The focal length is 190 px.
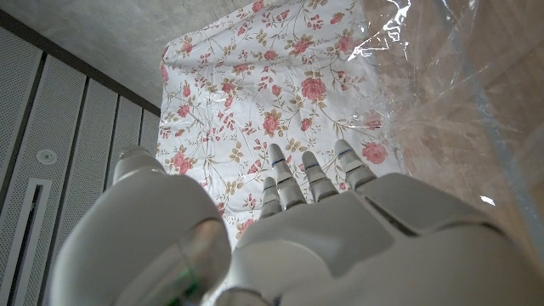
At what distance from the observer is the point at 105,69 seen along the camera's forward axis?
130.5 centimetres

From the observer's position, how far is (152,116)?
5.535 ft

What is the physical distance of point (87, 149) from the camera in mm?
1167

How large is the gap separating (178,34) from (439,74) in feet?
4.07

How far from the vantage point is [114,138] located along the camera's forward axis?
133.6 centimetres

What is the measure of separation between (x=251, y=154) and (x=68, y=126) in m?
1.20

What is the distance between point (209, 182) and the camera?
2.223ft

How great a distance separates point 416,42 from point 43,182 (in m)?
1.58

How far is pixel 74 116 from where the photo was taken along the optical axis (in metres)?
1.14

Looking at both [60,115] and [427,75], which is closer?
[427,75]

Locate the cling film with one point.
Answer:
(450, 101)

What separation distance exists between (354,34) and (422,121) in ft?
1.45

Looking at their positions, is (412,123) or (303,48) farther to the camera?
(303,48)

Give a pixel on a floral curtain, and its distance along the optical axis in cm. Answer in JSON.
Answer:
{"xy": [264, 93], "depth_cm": 70.0}

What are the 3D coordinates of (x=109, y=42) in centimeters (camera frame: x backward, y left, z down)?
(-112.5, 94.3, -63.0)

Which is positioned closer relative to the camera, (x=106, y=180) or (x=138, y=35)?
(x=138, y=35)

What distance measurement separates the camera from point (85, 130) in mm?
1177

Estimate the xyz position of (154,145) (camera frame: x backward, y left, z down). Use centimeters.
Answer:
(-165.2, 99.1, -10.0)

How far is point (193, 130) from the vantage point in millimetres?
762
